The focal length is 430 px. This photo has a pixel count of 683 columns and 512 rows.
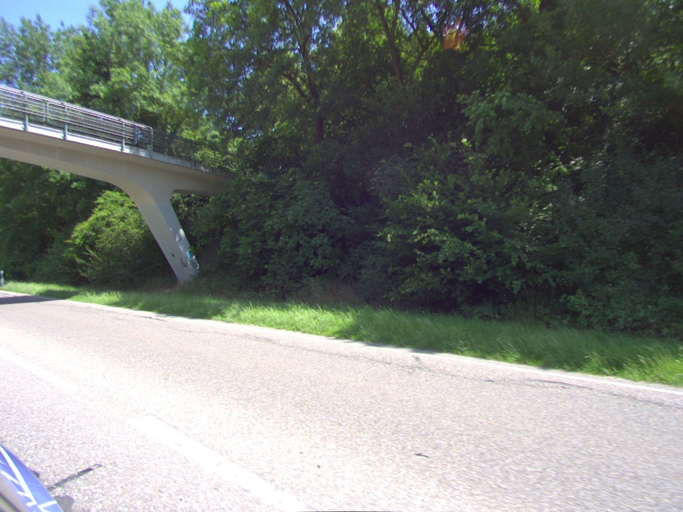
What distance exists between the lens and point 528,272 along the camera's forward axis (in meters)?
10.6

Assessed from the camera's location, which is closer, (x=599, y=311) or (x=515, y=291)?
(x=599, y=311)

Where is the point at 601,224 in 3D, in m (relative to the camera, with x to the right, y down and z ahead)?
(5.42, -0.65, 8.77)

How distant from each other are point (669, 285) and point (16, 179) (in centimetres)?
4465

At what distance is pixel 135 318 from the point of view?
11775 millimetres

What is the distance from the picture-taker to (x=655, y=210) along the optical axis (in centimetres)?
828

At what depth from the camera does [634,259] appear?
835 centimetres

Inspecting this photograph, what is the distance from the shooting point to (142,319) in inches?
457

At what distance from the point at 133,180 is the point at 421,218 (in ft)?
46.4

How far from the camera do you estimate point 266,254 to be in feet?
54.9

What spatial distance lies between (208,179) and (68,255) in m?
12.2

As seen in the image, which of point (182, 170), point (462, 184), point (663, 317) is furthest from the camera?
point (182, 170)

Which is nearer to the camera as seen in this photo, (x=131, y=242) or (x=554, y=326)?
(x=554, y=326)

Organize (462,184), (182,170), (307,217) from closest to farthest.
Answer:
(462,184)
(307,217)
(182,170)

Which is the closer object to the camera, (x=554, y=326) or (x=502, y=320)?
(x=554, y=326)

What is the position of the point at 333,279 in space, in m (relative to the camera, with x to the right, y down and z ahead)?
(-0.30, 0.81, 15.26)

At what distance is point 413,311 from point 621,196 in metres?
5.18

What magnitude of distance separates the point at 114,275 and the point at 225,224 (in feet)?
28.7

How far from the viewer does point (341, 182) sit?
1846cm

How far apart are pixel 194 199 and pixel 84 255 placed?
22.3 ft

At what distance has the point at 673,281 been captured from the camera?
837 centimetres

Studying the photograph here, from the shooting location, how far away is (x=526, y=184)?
11526 mm

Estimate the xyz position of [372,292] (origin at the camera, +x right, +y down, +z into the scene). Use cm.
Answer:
(93, 107, 1280)
